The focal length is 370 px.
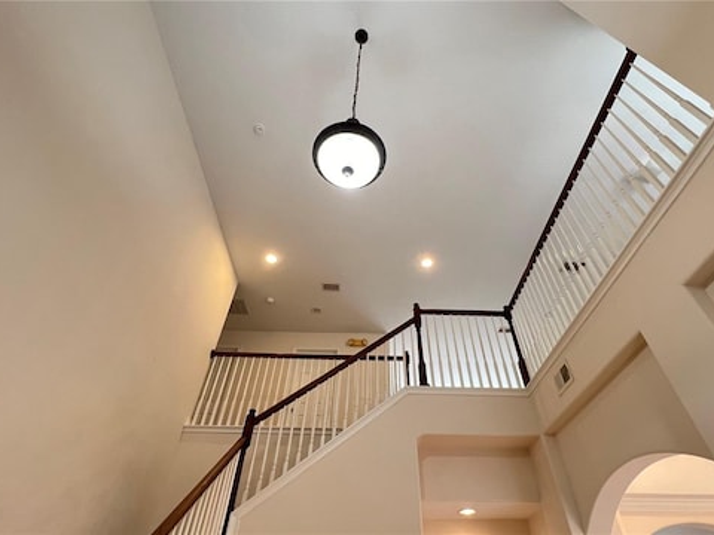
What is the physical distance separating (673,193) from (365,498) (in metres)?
2.81

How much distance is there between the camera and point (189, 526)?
2.50 m

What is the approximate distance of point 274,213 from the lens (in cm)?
471

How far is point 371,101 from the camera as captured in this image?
11.6 feet

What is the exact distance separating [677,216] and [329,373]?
3055 mm

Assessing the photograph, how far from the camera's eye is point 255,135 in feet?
12.8

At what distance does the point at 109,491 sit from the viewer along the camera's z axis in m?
2.95

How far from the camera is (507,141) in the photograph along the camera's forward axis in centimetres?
384

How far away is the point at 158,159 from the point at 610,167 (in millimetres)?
3846

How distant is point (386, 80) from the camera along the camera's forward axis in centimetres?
338

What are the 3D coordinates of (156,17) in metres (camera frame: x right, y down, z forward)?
(-1.60, -2.03, 3.16)

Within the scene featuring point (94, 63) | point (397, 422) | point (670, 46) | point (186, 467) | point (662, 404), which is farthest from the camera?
point (186, 467)

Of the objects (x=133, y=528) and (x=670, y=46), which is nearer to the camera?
(x=670, y=46)

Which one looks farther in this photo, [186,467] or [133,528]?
[186,467]

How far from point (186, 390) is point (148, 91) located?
9.58 feet

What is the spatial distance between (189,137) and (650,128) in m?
3.85

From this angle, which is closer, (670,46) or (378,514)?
(670,46)

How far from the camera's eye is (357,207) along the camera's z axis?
458 centimetres

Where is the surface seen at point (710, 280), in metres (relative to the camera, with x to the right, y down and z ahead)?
(1.54, 0.05, 1.52)

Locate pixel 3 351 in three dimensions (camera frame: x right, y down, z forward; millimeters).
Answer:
(-1750, 418, 2011)

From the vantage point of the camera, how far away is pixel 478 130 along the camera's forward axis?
12.3 ft

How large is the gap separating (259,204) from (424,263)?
2388 mm

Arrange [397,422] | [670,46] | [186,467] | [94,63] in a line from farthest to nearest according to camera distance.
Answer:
[186,467] > [397,422] > [94,63] > [670,46]
